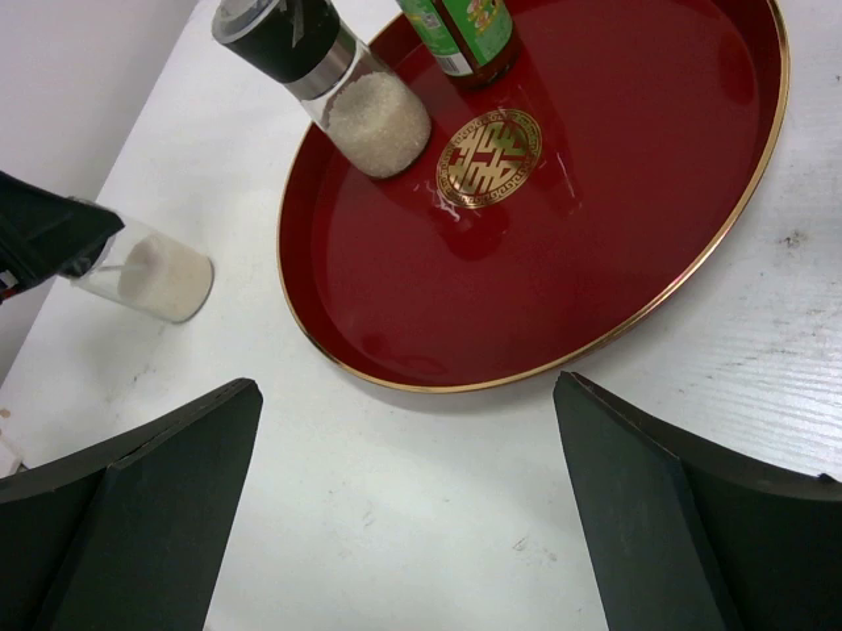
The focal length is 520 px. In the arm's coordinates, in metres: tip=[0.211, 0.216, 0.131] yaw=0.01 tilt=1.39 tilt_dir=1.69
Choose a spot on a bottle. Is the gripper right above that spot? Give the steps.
Bottle: at (296, 40)
Going straight down, the gripper lands at: (547, 459)
Gap right in the image ≈ -0.060 m
Gap up in the image ≈ 0.195 m
Image right, in the arm's axes = (cos(yaw), sin(yaw)) = (cos(0.01), sin(0.01)) = (1.000, 0.010)
Image up, in the arm's axes = (-sin(yaw), cos(yaw)) = (-0.010, 1.000)
Move = gap right · image right + gap up · image up = -0.060 · (1.000, 0.010) + 0.195 · (-0.010, 1.000) = (-0.062, 0.194) m
Target = tip + move = (0.211, 0.216) + (-0.062, 0.194) = (0.149, 0.410) m
Distance to move = √((-0.062)² + 0.194²) = 0.204 m
Lined up (within 0.02 m)? 0.204 ≥ 0.02, so no
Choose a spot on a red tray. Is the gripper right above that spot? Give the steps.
Red tray: at (641, 105)
Going straight down, the gripper lands at: (547, 459)
Gap right in the image ≈ 0.078 m
Gap up in the image ≈ 0.170 m
Image right, in the arm's axes = (cos(yaw), sin(yaw)) = (cos(0.01), sin(0.01)) = (1.000, 0.010)
Image up, in the arm's axes = (-sin(yaw), cos(yaw)) = (-0.010, 1.000)
Move = gap right · image right + gap up · image up = 0.078 · (1.000, 0.010) + 0.170 · (-0.010, 1.000) = (0.076, 0.171) m
Target = tip + move = (0.211, 0.216) + (0.076, 0.171) = (0.287, 0.387) m
Distance to move = √(0.076² + 0.171²) = 0.187 m
Lined up (within 0.02 m)? 0.187 ≥ 0.02, so no
